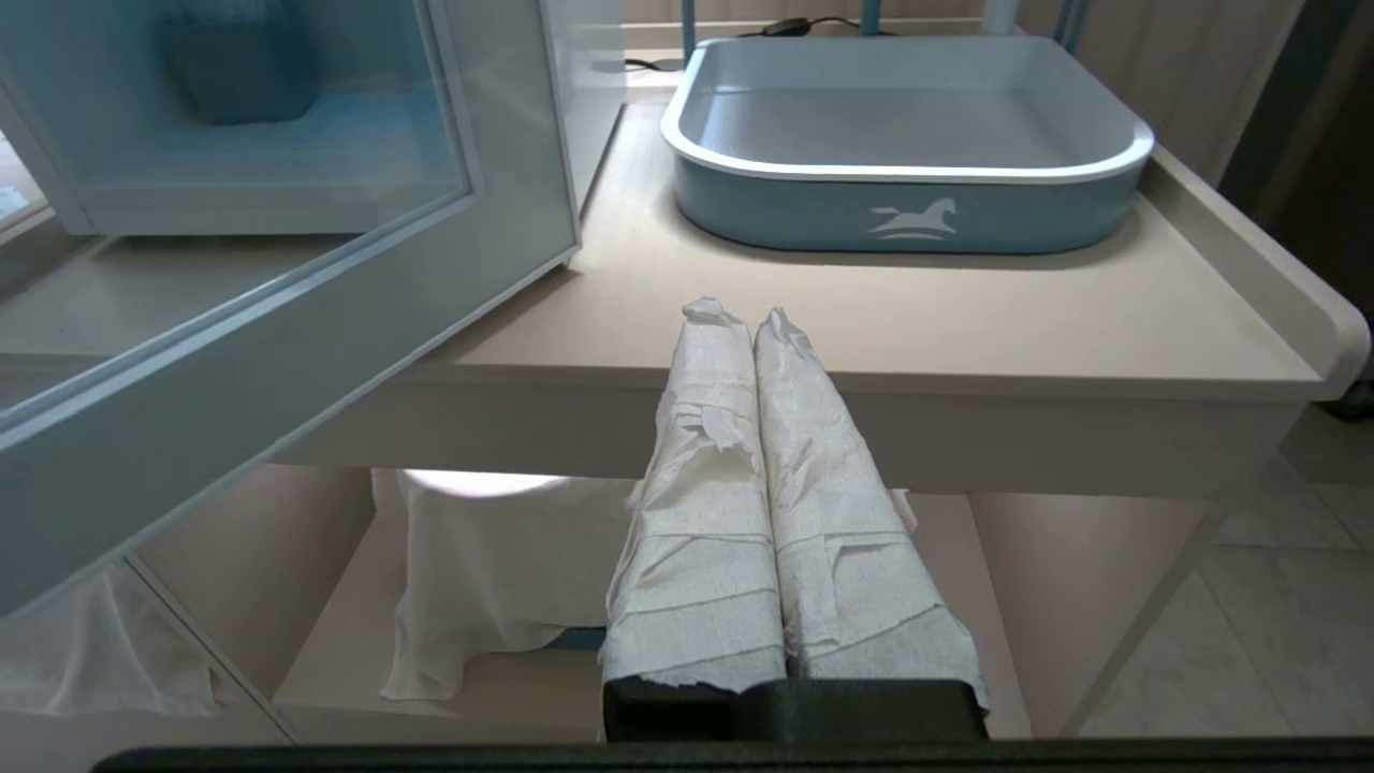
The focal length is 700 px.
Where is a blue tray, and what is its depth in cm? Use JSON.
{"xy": [912, 203], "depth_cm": 45.5}
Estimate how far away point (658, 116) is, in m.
0.689
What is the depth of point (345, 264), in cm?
34.6
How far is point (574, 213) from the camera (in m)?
0.461
